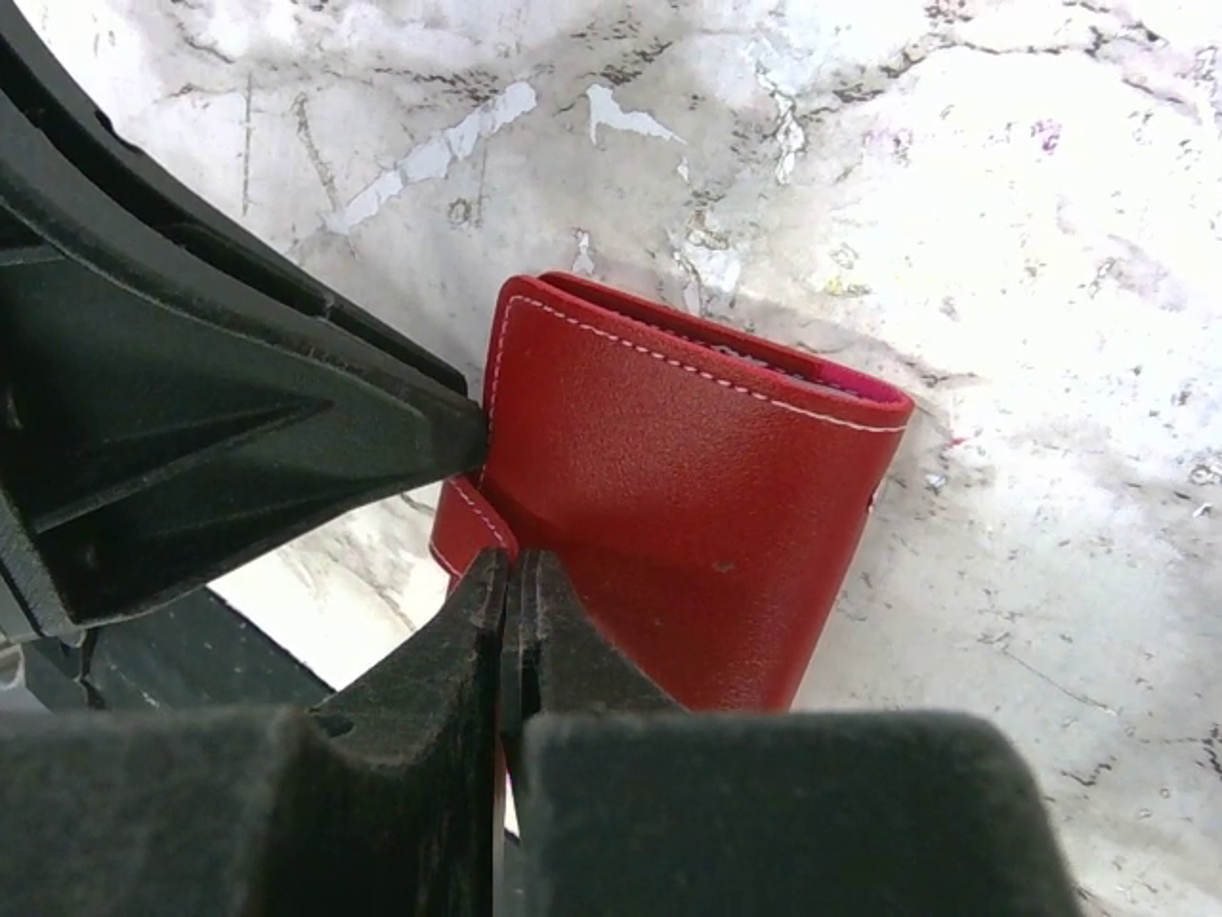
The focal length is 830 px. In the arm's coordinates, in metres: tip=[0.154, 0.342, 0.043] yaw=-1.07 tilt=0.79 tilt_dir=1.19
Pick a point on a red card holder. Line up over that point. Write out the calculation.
Red card holder: pixel (694, 447)
Where the gripper would land: (602, 514)
Error right in the picture ~ 0.029 m
Error up in the picture ~ 0.024 m
Picture right, in the arm's axes = (cos(yaw), sin(yaw)) = (cos(-1.07), sin(-1.07)) = (0.480, -0.877)
Picture up, in the arm's axes = (-sin(yaw), cos(yaw)) = (0.877, 0.480)
Move = error right * picture right + error up * picture up = 0.029 * (0.480, -0.877) + 0.024 * (0.877, 0.480) = (0.035, -0.014) m
Goal = tip + move = (0.154, 0.342) + (0.035, -0.014) = (0.189, 0.328) m
Distance to move = sqrt(0.035**2 + (-0.014)**2) = 0.038 m
Lined up already (within 0.02 m)? 0.038 >= 0.02, so no
